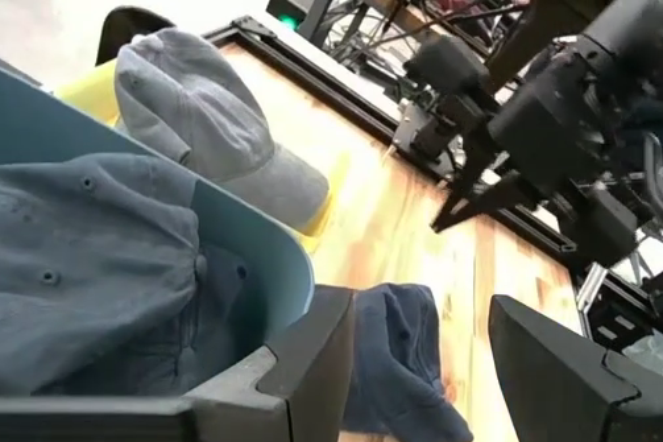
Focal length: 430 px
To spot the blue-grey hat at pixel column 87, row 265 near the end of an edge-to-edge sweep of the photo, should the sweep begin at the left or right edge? Right
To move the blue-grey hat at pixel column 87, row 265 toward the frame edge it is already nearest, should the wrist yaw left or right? Right
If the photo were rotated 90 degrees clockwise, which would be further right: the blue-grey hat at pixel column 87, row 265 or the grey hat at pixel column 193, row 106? The grey hat
